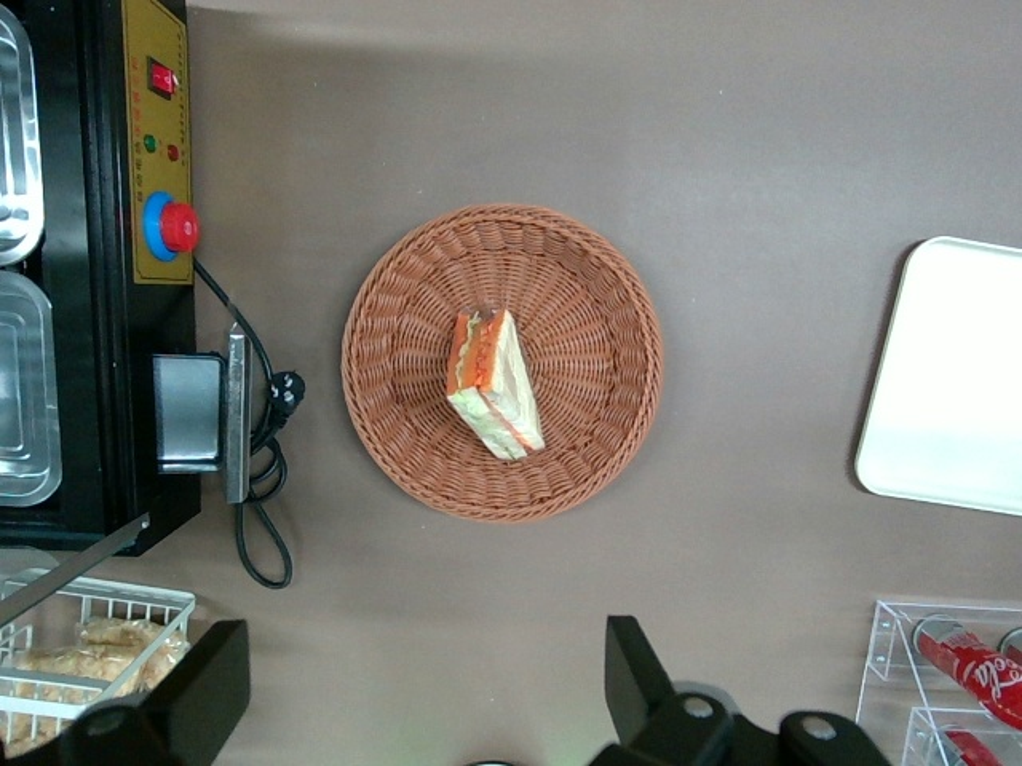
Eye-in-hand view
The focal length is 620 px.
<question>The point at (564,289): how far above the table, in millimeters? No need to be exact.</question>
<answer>Measured up from the table, the point at (564,289) is at 16 mm.</answer>
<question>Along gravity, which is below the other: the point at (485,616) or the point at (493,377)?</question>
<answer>Of the point at (485,616) and the point at (493,377), the point at (485,616) is lower.</answer>
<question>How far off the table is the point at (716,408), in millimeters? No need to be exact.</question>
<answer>Relative to the table, the height of the point at (716,408) is 0 mm.</answer>
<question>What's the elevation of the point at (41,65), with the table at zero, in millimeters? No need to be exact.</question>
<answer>Measured up from the table, the point at (41,65) is at 164 mm.</answer>
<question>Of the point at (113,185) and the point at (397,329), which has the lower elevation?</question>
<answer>The one that's lower is the point at (397,329).</answer>
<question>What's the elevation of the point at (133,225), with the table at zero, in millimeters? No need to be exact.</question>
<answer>The point at (133,225) is 124 mm above the table.</answer>
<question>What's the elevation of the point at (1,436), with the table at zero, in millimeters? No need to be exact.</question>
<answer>The point at (1,436) is 149 mm above the table.</answer>
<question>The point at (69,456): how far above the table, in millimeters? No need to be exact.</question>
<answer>Measured up from the table, the point at (69,456) is at 159 mm.</answer>
